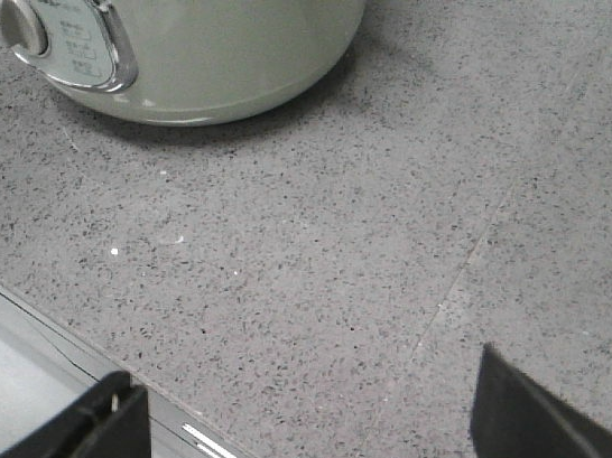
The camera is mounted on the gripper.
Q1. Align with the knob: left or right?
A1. left

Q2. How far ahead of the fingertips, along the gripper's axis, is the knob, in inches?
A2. 8.8 in

